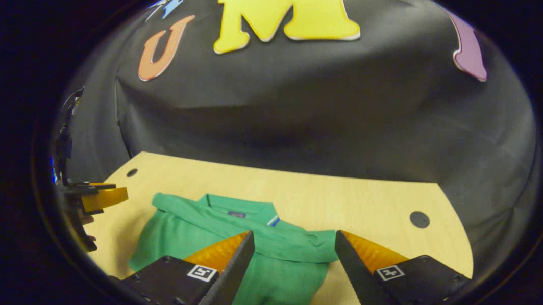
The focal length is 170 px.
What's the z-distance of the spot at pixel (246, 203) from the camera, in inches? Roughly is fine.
12 in.
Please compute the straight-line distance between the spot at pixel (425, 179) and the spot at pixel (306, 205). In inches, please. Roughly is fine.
About 14 in.
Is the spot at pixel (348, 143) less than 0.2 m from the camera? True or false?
false
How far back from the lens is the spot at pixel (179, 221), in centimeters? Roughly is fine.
25 cm or so.
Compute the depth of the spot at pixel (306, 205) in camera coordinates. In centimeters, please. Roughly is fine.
It's 29 cm away.
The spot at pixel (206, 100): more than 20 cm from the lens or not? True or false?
true
